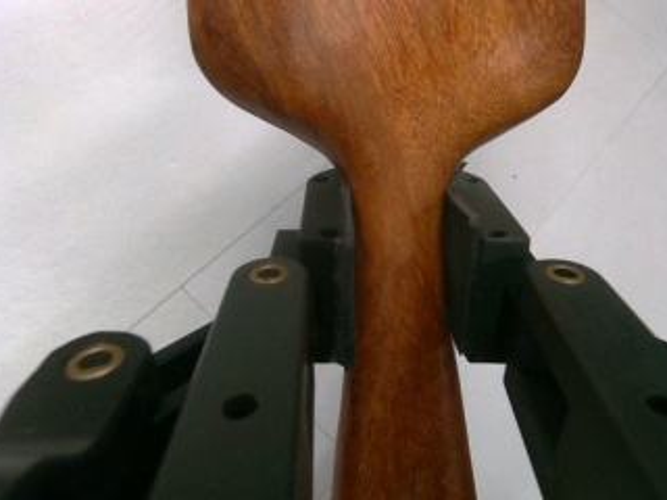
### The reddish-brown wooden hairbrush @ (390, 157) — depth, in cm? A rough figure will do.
Somewhere near 10 cm.

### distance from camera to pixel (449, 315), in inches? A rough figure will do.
Its depth is about 4 in.

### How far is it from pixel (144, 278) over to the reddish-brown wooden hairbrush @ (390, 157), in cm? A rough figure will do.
They're about 12 cm apart.

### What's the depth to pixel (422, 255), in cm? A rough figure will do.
That's 10 cm.

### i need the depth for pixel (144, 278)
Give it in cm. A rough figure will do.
Roughly 18 cm.

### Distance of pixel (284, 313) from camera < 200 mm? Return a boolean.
true

